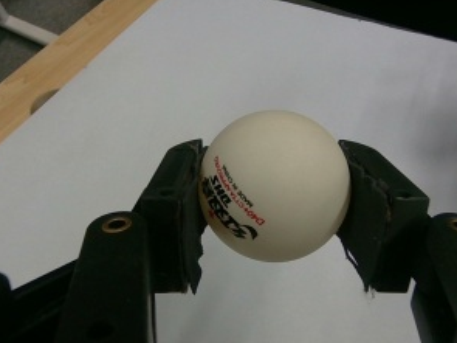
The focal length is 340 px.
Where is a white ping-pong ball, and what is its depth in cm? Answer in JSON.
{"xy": [273, 194], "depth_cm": 7.8}
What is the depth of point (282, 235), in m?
0.080
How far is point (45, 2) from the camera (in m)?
1.568
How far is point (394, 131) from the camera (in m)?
0.303
